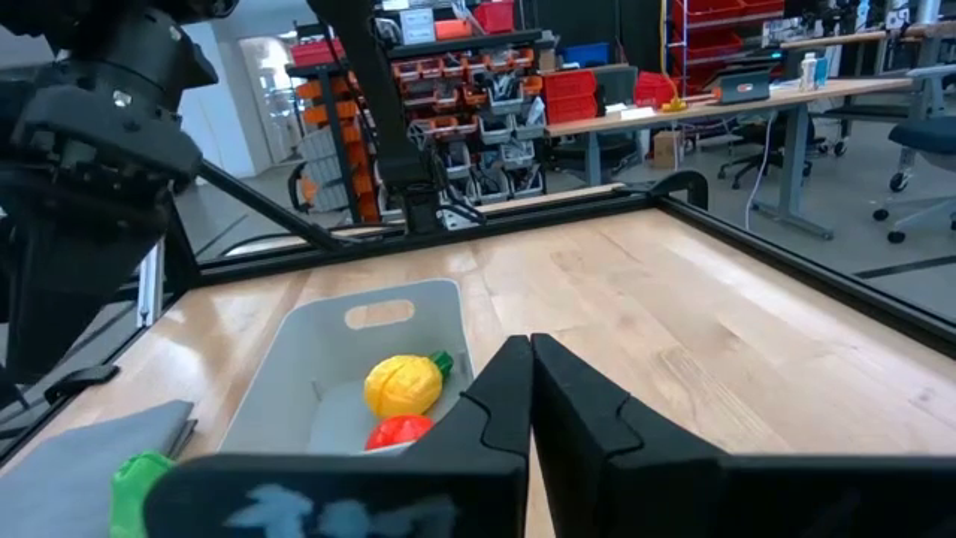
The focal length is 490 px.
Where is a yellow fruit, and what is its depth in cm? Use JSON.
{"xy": [404, 381], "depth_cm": 34.8}
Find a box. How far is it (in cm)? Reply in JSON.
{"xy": [303, 416], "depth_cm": 35.6}
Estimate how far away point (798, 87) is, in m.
2.339
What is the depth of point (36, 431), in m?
0.413
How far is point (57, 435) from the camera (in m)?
0.403
